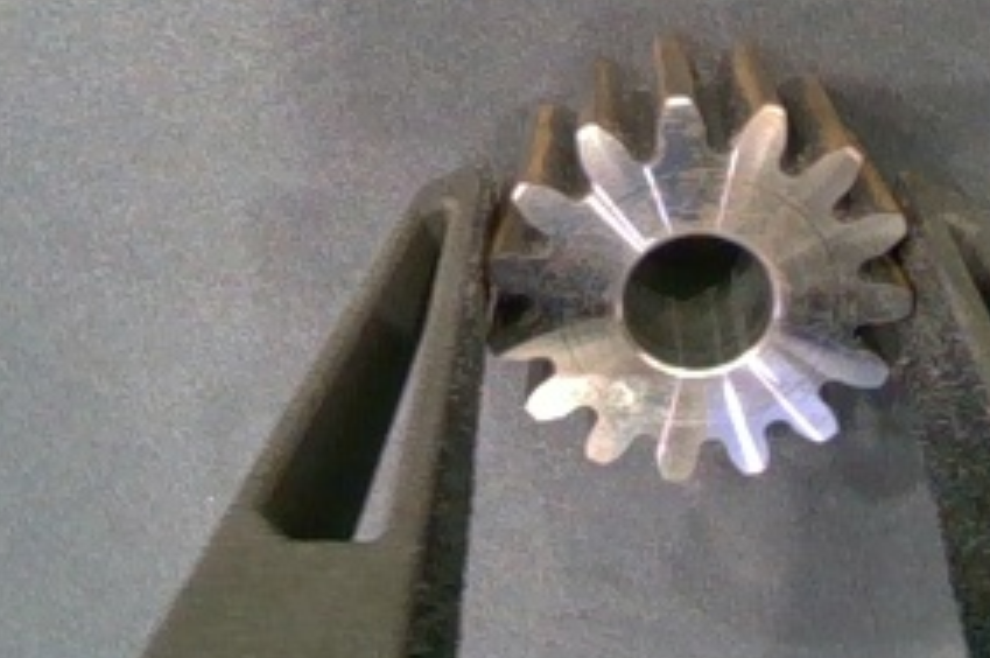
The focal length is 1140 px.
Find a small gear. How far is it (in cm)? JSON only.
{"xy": [690, 295], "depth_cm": 12.2}
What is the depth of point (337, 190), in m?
0.136
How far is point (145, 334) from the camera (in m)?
0.145
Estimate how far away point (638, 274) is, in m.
0.120
